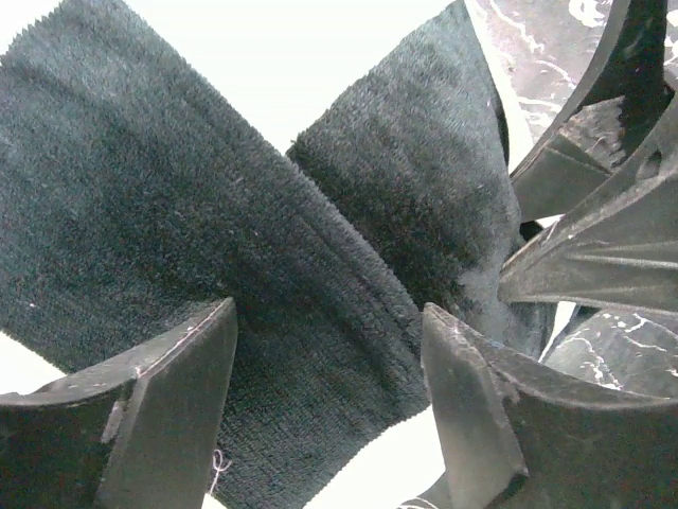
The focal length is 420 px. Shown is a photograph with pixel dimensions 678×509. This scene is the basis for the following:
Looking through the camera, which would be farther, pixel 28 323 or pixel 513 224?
pixel 513 224

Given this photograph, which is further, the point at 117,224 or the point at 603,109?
the point at 603,109

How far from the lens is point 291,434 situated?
0.508ft

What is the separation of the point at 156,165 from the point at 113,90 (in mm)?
24

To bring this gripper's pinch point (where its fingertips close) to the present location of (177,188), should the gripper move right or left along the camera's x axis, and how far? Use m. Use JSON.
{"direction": "left", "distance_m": 0.047}

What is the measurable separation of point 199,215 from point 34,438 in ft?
0.297

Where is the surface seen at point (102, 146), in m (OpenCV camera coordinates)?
(-0.070, -0.034, 0.126)

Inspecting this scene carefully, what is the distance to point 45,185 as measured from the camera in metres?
0.126

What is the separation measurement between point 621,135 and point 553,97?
171 mm

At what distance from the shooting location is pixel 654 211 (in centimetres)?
12.1

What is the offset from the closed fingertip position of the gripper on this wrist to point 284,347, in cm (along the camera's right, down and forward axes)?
(-1.5, 1.4, 0.3)

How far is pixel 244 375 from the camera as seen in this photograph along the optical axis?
15.0 centimetres

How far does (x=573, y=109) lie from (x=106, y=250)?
196 millimetres

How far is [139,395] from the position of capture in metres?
0.073

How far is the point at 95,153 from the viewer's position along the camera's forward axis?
0.126 metres

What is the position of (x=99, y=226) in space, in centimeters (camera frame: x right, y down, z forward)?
(-7.4, -1.0, 13.1)

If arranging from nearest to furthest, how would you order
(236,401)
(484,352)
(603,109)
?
1. (484,352)
2. (236,401)
3. (603,109)

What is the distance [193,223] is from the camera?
0.439 feet

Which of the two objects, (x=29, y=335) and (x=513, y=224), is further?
(x=513, y=224)

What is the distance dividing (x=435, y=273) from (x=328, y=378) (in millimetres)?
59

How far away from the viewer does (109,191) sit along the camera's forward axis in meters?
0.129

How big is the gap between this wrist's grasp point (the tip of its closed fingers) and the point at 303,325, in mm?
10

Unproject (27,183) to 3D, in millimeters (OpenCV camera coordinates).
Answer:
(-93, -22, 125)

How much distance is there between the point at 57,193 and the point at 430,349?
12.4 cm

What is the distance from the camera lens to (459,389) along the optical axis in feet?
0.316

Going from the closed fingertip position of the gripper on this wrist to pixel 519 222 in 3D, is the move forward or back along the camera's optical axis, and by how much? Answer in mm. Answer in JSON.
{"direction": "forward", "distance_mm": 45}

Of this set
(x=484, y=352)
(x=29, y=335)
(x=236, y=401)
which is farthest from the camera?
(x=236, y=401)
